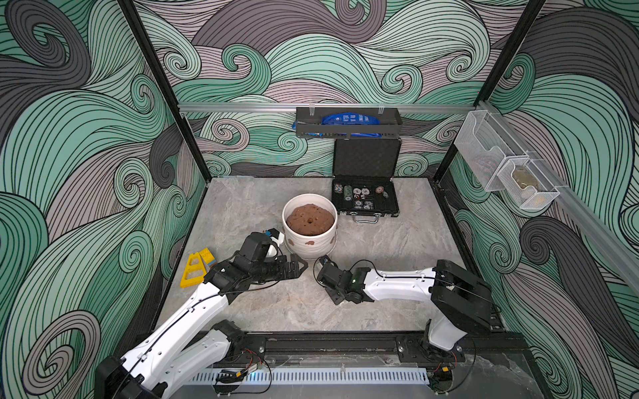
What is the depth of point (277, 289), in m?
0.869
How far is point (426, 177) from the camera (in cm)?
126.4
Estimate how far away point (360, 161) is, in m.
1.144
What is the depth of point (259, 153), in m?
1.170
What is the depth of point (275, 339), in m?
0.774
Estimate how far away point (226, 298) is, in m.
0.507
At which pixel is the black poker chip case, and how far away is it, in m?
(363, 186), 1.185 m
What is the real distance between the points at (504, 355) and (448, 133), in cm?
84.6
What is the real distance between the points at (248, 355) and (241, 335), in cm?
12.0
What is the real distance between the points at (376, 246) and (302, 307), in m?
0.381
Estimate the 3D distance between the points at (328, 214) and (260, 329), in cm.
46.0
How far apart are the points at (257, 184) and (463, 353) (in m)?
1.034
